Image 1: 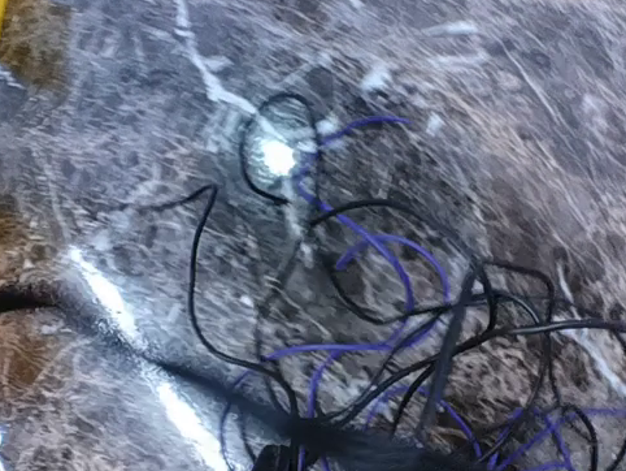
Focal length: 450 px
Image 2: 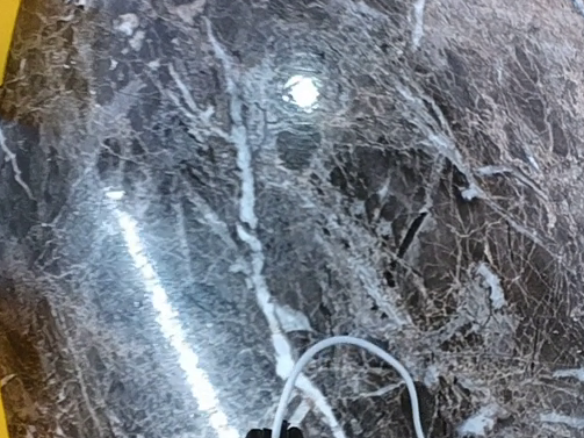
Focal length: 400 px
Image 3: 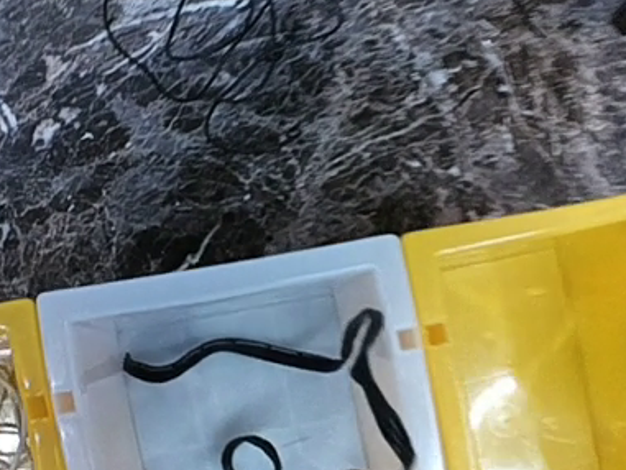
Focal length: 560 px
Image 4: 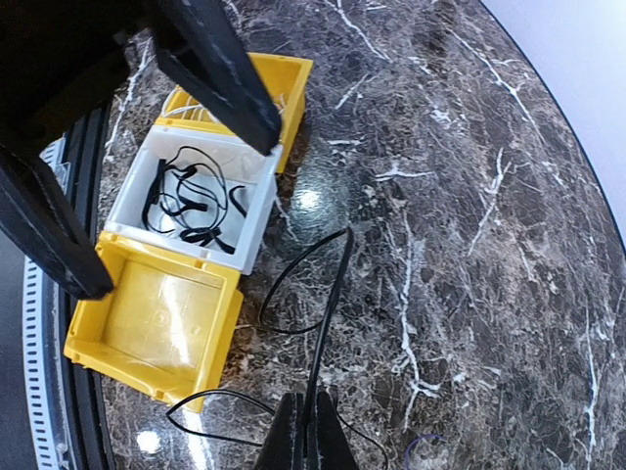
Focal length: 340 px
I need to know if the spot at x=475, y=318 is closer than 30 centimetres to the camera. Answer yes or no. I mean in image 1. yes
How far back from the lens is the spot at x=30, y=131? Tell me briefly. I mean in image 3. 25.1 centimetres.
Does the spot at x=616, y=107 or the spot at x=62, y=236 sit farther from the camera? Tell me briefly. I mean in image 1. the spot at x=62, y=236
